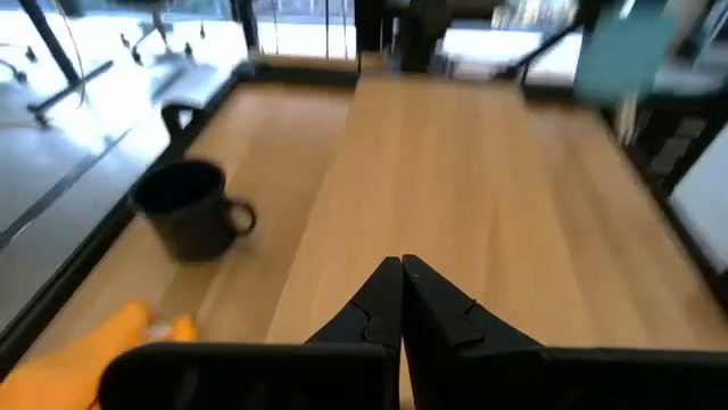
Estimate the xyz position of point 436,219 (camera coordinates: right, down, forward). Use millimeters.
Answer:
(54, 8, 292)

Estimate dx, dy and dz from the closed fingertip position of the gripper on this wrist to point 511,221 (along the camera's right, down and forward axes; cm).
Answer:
(10.4, -0.9, 18.2)

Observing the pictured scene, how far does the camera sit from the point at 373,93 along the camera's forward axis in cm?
43.6

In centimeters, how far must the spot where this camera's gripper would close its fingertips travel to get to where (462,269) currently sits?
16.2

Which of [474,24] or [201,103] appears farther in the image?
[474,24]

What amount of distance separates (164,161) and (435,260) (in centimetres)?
49.1

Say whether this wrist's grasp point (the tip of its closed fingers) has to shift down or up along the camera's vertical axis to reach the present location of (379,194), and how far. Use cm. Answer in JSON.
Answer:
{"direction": "up", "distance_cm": 3.1}

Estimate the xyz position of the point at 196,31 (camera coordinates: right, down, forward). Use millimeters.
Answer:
(-1452, -1503, 3097)

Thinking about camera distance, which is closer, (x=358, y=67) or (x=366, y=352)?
(x=366, y=352)

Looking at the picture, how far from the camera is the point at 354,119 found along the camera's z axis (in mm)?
396

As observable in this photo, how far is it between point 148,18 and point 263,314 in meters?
3.53

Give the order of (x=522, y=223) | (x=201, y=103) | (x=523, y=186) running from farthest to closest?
(x=201, y=103) → (x=523, y=186) → (x=522, y=223)

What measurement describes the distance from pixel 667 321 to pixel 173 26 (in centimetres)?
373.3

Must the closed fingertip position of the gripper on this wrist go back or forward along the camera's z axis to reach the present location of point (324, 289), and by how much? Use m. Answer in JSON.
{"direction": "forward", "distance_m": 0.137}

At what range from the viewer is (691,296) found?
0.42 meters

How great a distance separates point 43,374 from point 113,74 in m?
2.98

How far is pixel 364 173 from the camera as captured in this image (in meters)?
0.33

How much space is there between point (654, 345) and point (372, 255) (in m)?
0.33

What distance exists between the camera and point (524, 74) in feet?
2.46

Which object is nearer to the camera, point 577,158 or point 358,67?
point 577,158

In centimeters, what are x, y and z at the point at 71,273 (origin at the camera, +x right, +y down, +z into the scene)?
(-33.4, 7.3, 41.0)

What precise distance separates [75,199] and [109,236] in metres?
1.74

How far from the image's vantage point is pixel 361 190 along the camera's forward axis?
314 mm

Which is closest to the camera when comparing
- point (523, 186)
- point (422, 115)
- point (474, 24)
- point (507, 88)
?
point (523, 186)

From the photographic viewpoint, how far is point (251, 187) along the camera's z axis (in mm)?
540

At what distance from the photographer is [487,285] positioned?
0.25 meters

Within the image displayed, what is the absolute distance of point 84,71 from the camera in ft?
8.45
